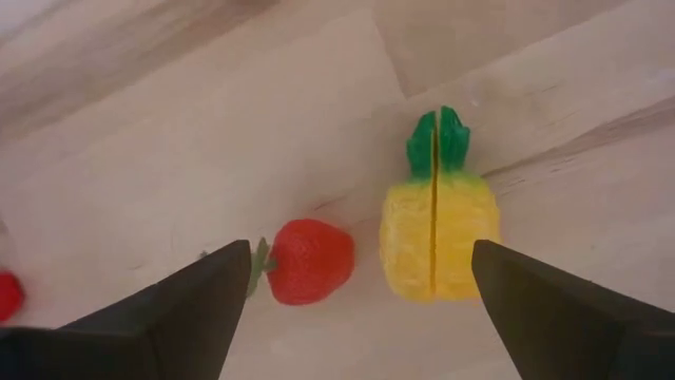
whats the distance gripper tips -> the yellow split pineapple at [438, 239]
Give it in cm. 3.2
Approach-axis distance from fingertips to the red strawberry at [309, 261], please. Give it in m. 0.032
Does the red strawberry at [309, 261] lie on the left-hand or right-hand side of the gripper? left
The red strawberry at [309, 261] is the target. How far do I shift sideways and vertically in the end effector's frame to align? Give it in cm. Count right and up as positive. (-2.1, -2.5)
